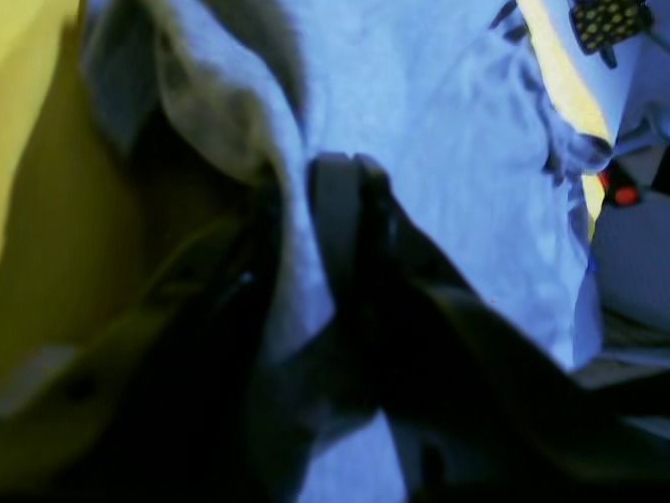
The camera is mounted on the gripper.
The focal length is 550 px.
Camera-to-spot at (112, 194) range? Roughly 17.1 cm
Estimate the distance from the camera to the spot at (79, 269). Roughly 16.2 cm
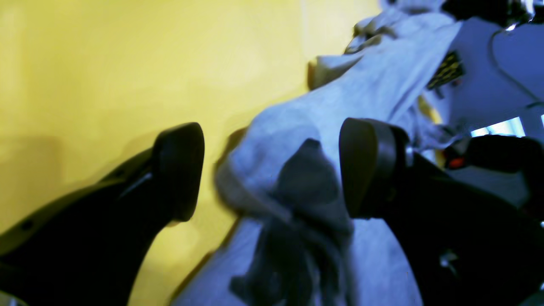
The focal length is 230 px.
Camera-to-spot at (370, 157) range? Roughly 7.6 cm
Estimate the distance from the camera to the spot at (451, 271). Roughly 5.7 cm
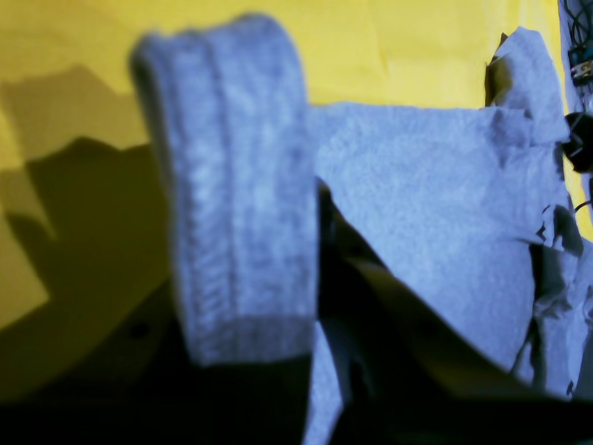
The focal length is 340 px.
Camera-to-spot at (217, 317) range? Roughly 6.5 cm
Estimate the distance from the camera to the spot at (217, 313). Roughly 6.5 cm
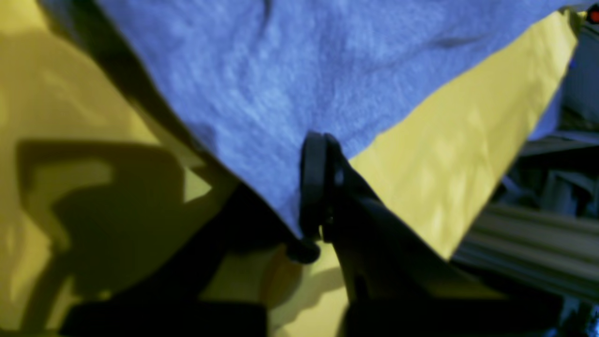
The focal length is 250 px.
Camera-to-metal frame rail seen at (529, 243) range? Roughly 24.3 cm
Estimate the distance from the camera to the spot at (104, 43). Roughly 7.2 cm
